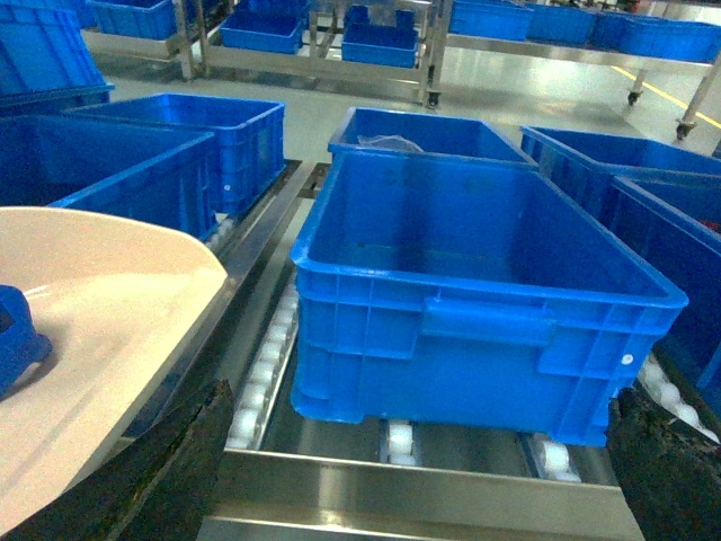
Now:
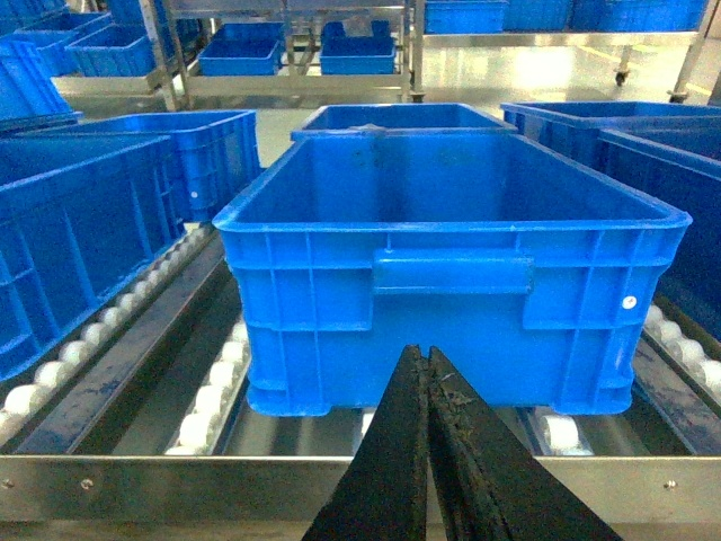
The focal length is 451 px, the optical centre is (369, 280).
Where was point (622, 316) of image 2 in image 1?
[620, 369]
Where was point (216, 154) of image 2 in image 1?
[250, 149]
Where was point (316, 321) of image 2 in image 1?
[365, 348]
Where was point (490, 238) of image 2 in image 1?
[523, 299]
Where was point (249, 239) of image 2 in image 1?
[321, 276]
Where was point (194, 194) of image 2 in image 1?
[227, 187]
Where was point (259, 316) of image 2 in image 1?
[317, 337]
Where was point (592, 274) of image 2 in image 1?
[600, 335]
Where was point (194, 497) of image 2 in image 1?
[247, 483]
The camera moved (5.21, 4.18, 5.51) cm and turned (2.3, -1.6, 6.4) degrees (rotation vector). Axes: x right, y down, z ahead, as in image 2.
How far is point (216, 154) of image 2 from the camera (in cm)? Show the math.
Same point in image 1: (250, 149)
Lens distortion: small
Without the rotation = (250, 149) rotated by (-2.3, 1.6, -6.4) degrees = (252, 182)
Disparity in x = 252 - 216 = 36 px
Pixels from centre = 252 - 369 = -117 px
Depth = (focal length · move right - pixels from centre · move ahead) / disparity = (451 · 5.21 - (-117) · 5.51) / 36 = (2349.71 - (-644.67)) / 36 = 2994.38 / 36 = 83.2 cm
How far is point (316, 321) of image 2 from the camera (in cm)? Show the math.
Same point in image 1: (365, 348)
Lens distortion: small
Without the rotation = (365, 348) rotated by (-2.3, 1.6, -6.4) degrees = (386, 366)
Disparity in x = 386 - 316 = 70 px
Pixels from centre = 386 - 369 = 17 px
Depth = (focal length · move right - pixels from centre · move ahead) / disparity = (451 · 5.21 - 17 · 5.51) / 70 = (2349.71 - 93.67) / 70 = 2256.04 / 70 = 32.2 cm
